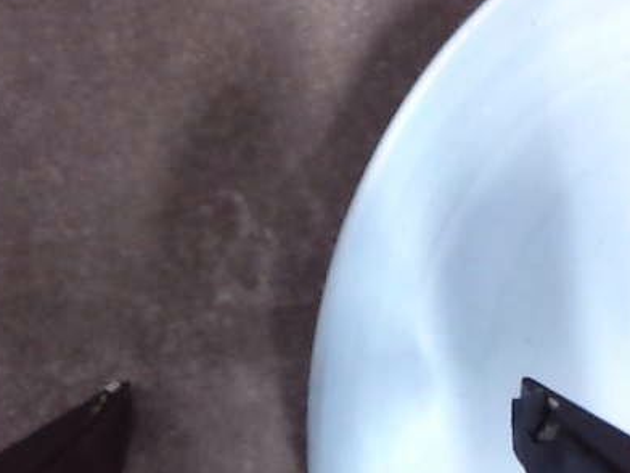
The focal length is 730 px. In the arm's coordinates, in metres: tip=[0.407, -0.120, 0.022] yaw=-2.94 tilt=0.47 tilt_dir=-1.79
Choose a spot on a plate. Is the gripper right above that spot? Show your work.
Plate: at (589, 213)
Spot straight below the gripper: (323, 406)
Error right in the image: about 0.060 m
Error up in the image: about 0.038 m
Image right, in the arm's axes = (cos(yaw), sin(yaw)) = (cos(-2.94), sin(-2.94)) = (-0.980, -0.200)
Image up, in the arm's axes = (-sin(yaw), cos(yaw)) = (0.200, -0.980)
Move = error right * image right + error up * image up = 0.060 * (-0.980, -0.200) + 0.038 * (0.200, -0.980) = (-0.051, -0.049) m
Goal = tip + move = (0.407, -0.120) + (-0.051, -0.049) = (0.356, -0.169) m
Length of the move = sqrt((-0.051)^2 + (-0.049)^2) = 0.071 m
Lined up (within 0.02 m)? 0.071 >= 0.02, so no
